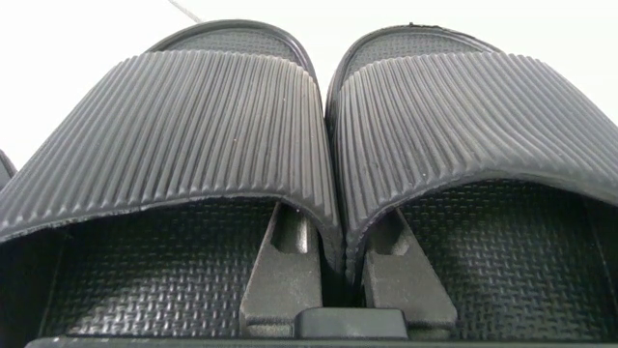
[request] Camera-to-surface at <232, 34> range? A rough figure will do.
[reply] It's 5 in away.
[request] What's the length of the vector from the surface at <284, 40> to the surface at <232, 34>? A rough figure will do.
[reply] Around 1 in.
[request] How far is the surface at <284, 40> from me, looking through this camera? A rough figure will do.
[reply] Depth: 5 in.
